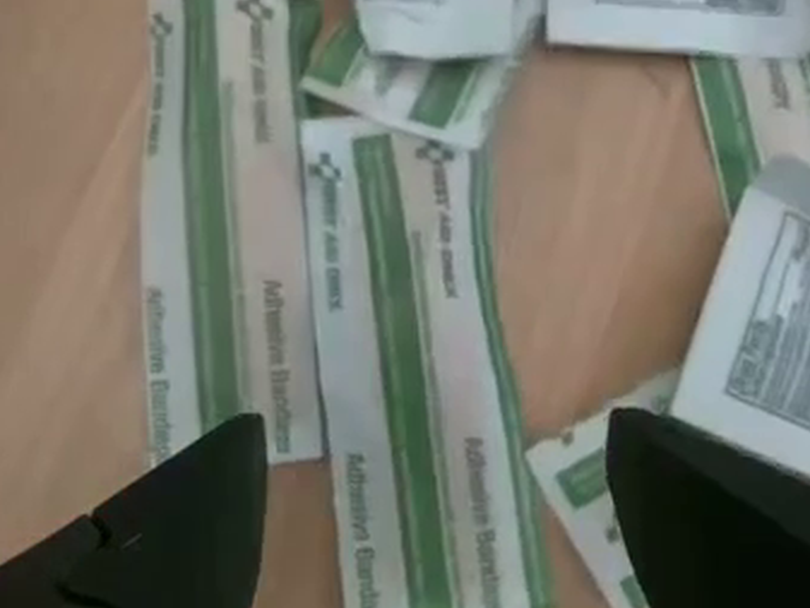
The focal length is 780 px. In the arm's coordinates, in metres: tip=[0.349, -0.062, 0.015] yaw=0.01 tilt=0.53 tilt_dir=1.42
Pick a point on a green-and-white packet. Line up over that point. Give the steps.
Green-and-white packet: at (441, 549)
Spot straight below the gripper: (409, 437)
Error right in the image ≈ 0.005 m
Error up in the image ≈ -0.018 m
Image right, in the arm's axes = (cos(yaw), sin(yaw)) = (cos(0.01), sin(0.01)) = (1.000, 0.010)
Image up, in the arm's axes = (-sin(yaw), cos(yaw)) = (-0.010, 1.000)
Move = error right × image right + error up × image up = 0.005 × (1.000, 0.010) + (-0.018) × (-0.010, 1.000) = (0.005, -0.018) m
Goal = tip + move = (0.349, -0.062) + (0.005, -0.018) = (0.354, -0.080) m
Distance to move = √(0.005² + (-0.018)²) = 0.019 m
Lined up to begin with (within 0.02 m)? 0.019 < 0.02, so yes
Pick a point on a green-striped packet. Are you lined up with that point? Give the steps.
Green-striped packet: at (789, 109)
Spot straight below the gripper: (409, 437)
Error right in the image ≈ 0.070 m
Error up in the image ≈ 0.058 m
Image right, in the arm's axes = (cos(yaw), sin(yaw)) = (cos(0.01), sin(0.01)) = (1.000, 0.010)
Image up, in the arm's axes = (-sin(yaw), cos(yaw)) = (-0.010, 1.000)
Move = error right × image right + error up × image up = 0.070 × (1.000, 0.010) + 0.058 × (-0.010, 1.000) = (0.069, 0.059) m
Goal = tip + move = (0.349, -0.062) + (0.069, 0.059) = (0.418, -0.003) m
Distance to move = √(0.069² + 0.059²) = 0.091 m
Lined up (within 0.02 m)? 0.091 ≥ 0.02, so no
